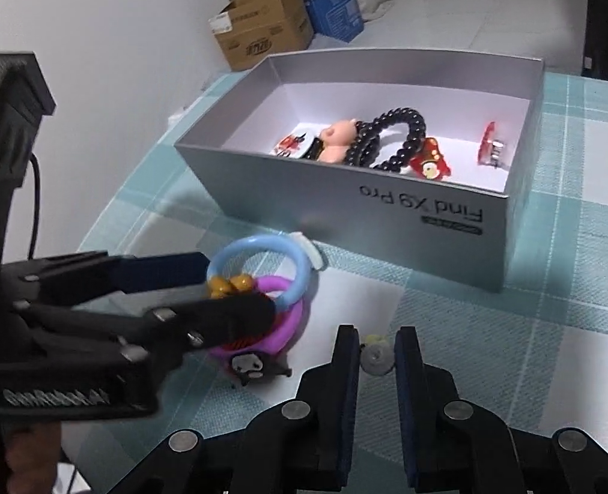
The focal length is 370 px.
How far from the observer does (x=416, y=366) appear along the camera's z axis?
0.307ft

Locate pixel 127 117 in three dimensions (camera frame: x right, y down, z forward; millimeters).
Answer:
(-544, -373, 974)

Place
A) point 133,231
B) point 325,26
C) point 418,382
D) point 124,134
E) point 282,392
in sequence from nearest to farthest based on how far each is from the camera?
point 418,382 → point 282,392 → point 133,231 → point 124,134 → point 325,26

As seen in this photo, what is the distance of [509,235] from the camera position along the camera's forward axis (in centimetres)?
12.0

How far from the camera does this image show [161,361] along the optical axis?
10.3 cm

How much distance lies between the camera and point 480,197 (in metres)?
0.105

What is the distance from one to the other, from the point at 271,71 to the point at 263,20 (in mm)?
911

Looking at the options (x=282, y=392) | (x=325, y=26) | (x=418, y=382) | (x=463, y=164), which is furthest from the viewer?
(x=325, y=26)

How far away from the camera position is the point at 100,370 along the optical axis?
0.088 m

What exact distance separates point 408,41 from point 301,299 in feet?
4.264

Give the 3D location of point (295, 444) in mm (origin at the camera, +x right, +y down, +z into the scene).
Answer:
(-4, 43, 73)

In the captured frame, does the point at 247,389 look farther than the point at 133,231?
No

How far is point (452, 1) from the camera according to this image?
1.274 meters

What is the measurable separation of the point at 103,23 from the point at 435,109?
1044mm

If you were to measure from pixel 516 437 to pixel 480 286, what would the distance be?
0.310ft

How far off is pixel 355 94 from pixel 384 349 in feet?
0.553

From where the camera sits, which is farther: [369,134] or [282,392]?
[369,134]

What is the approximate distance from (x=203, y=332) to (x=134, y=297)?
139mm

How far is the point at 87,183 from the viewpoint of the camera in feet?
3.056

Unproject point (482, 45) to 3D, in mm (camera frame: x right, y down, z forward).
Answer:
(564, -681, 993)

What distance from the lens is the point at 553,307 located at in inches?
5.09

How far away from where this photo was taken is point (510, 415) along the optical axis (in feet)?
0.375

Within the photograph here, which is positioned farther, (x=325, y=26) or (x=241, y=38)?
(x=325, y=26)
